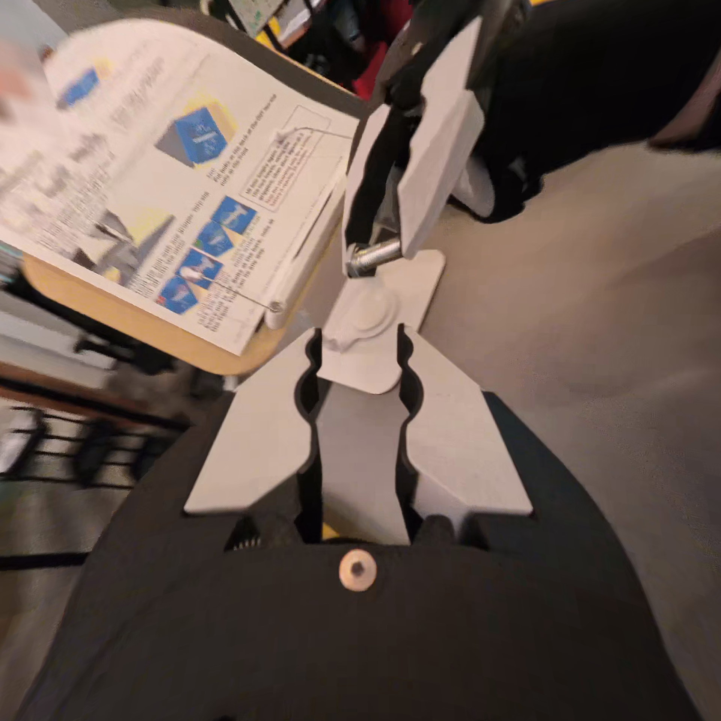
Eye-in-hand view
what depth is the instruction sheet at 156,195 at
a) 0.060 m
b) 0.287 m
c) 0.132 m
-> b
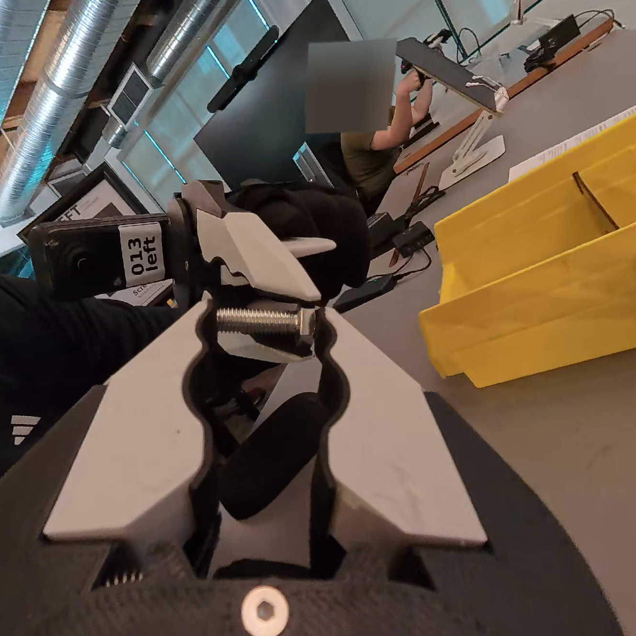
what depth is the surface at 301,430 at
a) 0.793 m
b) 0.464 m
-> b
